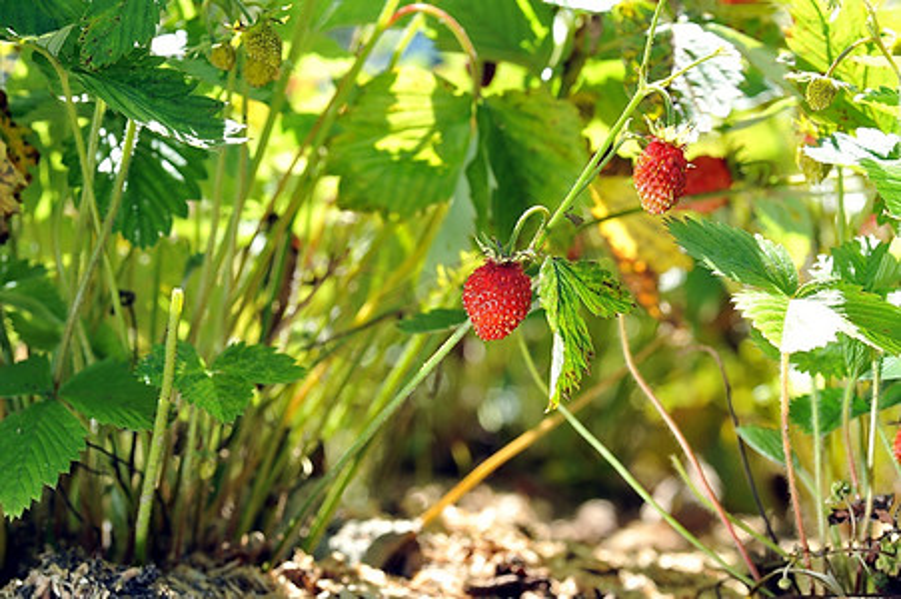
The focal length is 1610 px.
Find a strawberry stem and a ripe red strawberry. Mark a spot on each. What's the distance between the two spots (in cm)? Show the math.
Strawberry stem: at (686, 450), depth ≈ 35.3 cm
Ripe red strawberry: at (496, 298), depth ≈ 30.0 cm
Offset across the image ≈ 5.4 cm
Depth offset = 35.3 − 30.0 = 5.3 cm
Distance = √(offset across the image² + depth offset²) = √(5.4² + 5.3²) = 7.6 cm
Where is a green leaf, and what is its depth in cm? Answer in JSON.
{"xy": [158, 100], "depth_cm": 31.3}
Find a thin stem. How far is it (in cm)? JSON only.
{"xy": [158, 430], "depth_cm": 32.3}
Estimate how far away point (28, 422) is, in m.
0.33
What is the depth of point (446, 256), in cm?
38.2
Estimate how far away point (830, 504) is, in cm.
34.0
